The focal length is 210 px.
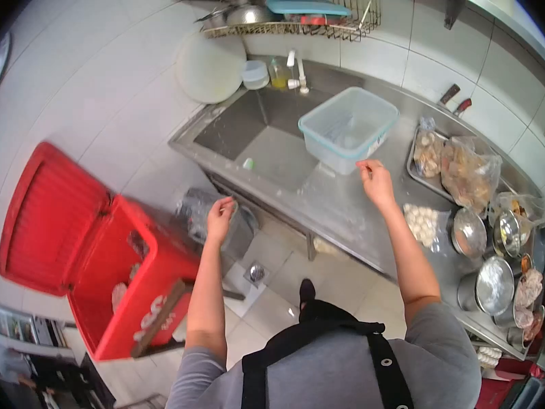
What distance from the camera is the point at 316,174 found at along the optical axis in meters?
0.715

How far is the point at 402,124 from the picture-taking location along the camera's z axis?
915 mm

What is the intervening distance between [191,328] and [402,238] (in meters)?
0.448

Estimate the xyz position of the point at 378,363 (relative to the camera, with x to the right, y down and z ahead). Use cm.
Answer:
(11.9, 17.6, 16.2)

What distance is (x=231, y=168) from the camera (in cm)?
80.7

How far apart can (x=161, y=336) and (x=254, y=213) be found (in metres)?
0.993

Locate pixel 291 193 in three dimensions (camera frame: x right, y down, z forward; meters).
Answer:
(0.063, -0.037, 0.703)

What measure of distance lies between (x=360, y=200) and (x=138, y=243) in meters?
1.018

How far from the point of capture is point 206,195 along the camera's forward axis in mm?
1294

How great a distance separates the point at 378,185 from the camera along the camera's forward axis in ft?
1.332

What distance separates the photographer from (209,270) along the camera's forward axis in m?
0.435

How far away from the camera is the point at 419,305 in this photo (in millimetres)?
272

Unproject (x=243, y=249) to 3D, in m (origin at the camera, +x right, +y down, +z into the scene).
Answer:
(-0.208, 0.313, 1.449)

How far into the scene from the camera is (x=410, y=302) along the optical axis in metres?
0.312

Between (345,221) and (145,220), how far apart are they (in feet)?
2.339

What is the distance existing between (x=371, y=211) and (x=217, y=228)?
476 millimetres

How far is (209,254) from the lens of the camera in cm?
46.1
